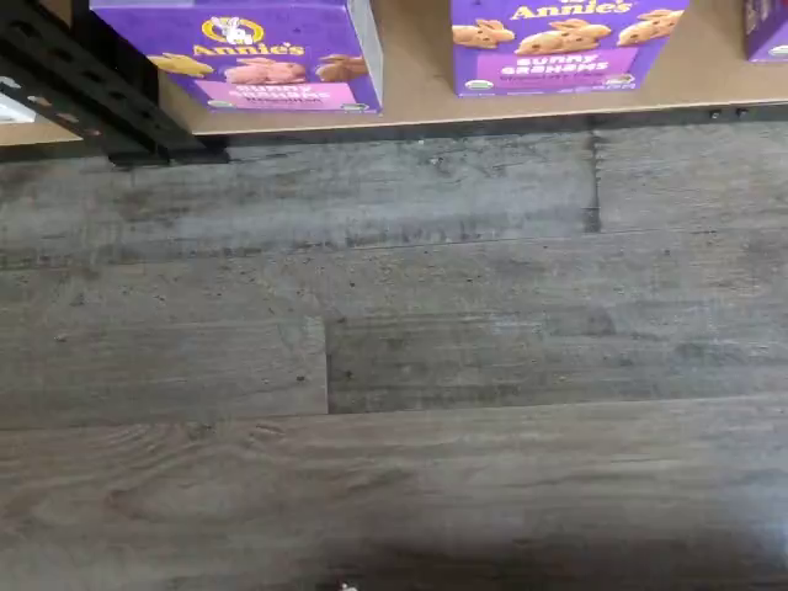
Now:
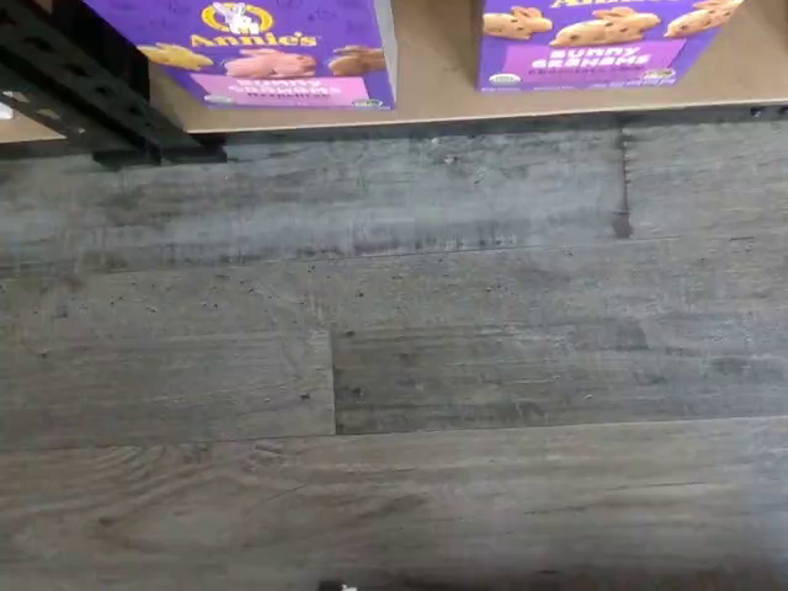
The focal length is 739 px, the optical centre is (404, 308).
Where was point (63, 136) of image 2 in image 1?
[80, 137]
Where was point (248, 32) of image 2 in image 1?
[242, 43]
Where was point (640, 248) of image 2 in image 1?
[610, 241]
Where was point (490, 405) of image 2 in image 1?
[471, 386]
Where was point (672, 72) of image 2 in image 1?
[631, 77]
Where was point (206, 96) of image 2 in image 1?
[209, 101]
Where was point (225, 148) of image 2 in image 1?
[228, 149]
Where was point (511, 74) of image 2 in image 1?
[484, 80]
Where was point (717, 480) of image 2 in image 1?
[681, 456]
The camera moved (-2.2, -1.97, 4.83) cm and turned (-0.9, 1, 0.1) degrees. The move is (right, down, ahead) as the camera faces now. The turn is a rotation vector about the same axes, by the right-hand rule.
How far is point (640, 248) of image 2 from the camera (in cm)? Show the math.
Match in image 1: (610, 241)
Lens distortion: small
With the camera's turn undone = (610, 241) rotated by (0.9, -1, -0.1) degrees = (596, 229)
Disparity in x = 596 − 640 = -44 px
Pixels from centre = 596 − 404 = 192 px
Depth = (focal length × move right − pixels from centre × move ahead) / disparity = (739 × (-2.2) − 192 × 4.83) / (-44) = (-1625.8 − 927.36) / (-44) = -2553.16 / (-44) = 58.0 cm
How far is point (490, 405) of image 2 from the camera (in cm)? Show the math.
Match in image 1: (471, 386)
Lens distortion: small
With the camera's turn undone = (471, 386) rotated by (0.9, -1, -0.1) degrees = (458, 374)
Disparity in x = 458 − 490 = -32 px
Pixels from centre = 458 − 404 = 54 px
Depth = (focal length × move right − pixels from centre × move ahead) / disparity = (739 × (-2.2) − 54 × 4.83) / (-32) = (-1625.8 − 260.82) / (-32) = -1886.62 / (-32) = 59.0 cm
